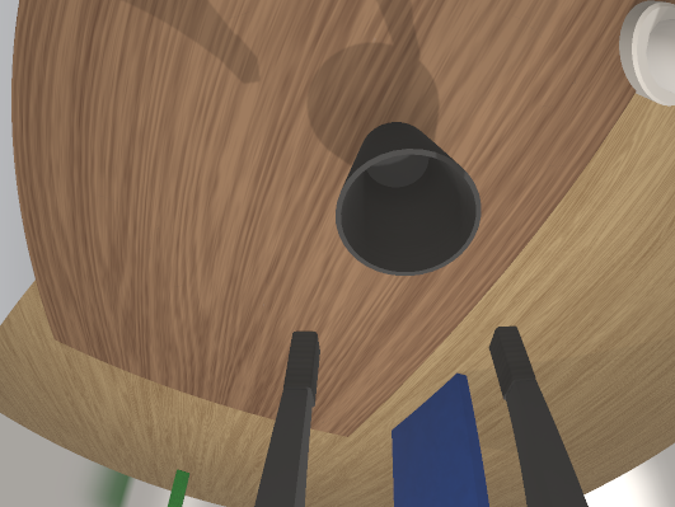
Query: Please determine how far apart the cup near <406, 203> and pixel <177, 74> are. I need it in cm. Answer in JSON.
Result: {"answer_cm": 20.4}
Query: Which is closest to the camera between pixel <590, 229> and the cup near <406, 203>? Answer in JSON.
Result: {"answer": "cup near <406, 203>"}
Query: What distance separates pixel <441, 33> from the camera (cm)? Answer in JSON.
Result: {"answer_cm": 20.9}
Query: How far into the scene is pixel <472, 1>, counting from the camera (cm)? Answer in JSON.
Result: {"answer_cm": 19.2}
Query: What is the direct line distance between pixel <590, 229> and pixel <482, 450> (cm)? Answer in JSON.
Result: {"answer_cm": 169.7}
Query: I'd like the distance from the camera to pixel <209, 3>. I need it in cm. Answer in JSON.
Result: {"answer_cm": 20.2}
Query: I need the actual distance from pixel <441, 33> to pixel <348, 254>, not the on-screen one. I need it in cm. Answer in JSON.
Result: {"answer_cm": 20.3}
